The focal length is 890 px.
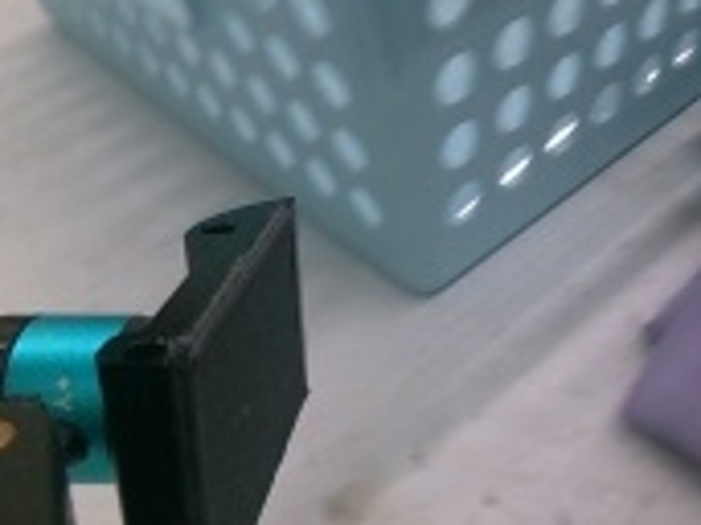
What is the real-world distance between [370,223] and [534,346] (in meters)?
0.043

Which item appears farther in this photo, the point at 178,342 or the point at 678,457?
the point at 678,457

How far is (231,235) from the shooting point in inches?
3.85

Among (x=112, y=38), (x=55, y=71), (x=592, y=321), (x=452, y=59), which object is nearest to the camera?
(x=452, y=59)

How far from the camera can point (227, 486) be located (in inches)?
3.28

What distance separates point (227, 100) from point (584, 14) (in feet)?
0.279

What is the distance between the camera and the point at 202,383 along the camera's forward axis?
0.078 meters

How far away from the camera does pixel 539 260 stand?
7.84 inches

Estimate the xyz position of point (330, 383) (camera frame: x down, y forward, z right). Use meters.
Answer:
(0.025, 0.185, -0.004)

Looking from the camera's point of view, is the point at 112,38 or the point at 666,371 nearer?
the point at 666,371

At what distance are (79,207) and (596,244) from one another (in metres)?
0.132

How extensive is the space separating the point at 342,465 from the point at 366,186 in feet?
0.179

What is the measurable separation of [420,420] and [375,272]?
43 millimetres

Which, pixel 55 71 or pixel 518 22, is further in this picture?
pixel 55 71

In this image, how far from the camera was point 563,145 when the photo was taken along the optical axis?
7.73 inches

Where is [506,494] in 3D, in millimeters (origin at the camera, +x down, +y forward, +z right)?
(42, 159, 28)

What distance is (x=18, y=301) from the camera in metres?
0.218

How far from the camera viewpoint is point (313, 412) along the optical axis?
18.0cm

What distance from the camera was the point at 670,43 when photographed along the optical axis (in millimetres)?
202

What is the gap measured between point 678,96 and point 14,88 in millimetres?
198

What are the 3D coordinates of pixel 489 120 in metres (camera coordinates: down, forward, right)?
(-0.028, 0.173, 0.028)

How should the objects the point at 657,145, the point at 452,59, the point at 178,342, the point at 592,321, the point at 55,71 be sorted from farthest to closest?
the point at 55,71
the point at 657,145
the point at 592,321
the point at 452,59
the point at 178,342

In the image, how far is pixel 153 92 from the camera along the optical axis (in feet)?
0.845
